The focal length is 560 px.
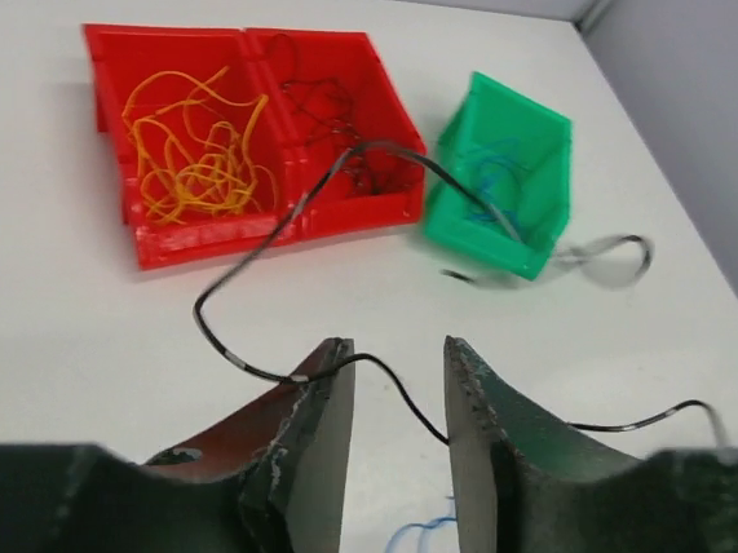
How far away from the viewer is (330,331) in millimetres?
461

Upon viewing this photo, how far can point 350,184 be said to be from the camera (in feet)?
1.760

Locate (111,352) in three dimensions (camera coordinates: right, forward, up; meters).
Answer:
(-0.180, 0.399, -0.053)

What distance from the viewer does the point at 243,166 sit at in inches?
18.52

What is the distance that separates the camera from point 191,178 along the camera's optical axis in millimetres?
454

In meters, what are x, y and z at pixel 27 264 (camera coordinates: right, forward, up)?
(-0.243, 0.410, 0.009)

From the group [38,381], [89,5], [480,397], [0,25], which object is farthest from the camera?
[89,5]

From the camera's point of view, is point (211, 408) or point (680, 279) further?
point (680, 279)

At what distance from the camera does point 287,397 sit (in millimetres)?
100

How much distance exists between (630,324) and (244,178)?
41.5 centimetres

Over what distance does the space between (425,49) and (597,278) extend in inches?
13.52

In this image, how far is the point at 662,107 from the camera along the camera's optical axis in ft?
2.584

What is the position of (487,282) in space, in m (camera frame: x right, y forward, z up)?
(0.113, 0.540, -0.006)

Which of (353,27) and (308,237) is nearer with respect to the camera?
(308,237)

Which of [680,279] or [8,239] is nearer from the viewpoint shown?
[8,239]

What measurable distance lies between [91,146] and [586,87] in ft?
2.078

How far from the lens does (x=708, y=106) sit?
729 mm

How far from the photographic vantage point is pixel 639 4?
0.796 meters

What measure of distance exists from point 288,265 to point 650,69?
64.6 cm

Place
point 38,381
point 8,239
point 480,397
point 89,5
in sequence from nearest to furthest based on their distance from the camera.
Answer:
point 480,397 → point 38,381 → point 8,239 → point 89,5

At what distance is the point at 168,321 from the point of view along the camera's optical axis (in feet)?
1.387

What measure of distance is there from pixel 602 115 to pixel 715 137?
0.499ft

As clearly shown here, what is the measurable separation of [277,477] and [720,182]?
83.6 centimetres
